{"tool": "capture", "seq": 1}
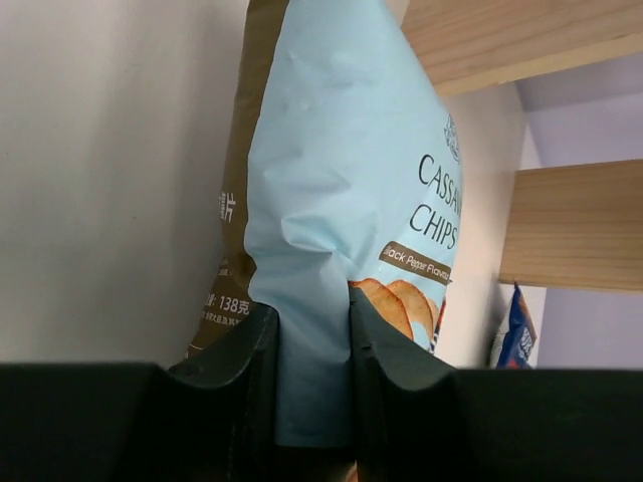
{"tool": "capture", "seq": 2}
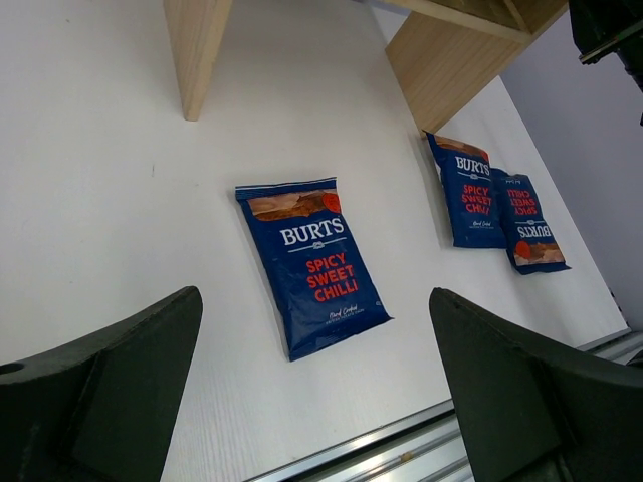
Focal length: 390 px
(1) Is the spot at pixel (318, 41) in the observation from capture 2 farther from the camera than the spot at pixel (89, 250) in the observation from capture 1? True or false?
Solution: true
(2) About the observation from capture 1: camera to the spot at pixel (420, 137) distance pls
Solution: 14.5 centimeters
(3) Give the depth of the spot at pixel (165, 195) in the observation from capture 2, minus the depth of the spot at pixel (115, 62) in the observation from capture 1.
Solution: 24.5 centimeters
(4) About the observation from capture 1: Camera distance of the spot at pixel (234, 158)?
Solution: 12.2 centimeters
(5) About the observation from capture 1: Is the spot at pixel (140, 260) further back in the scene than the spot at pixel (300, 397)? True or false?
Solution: true
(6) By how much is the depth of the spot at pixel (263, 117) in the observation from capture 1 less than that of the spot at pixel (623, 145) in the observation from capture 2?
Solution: 63.4 centimeters
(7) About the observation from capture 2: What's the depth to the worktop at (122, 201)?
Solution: 38.8 centimeters
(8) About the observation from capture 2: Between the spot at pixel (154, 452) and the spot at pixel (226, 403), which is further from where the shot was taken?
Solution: the spot at pixel (226, 403)
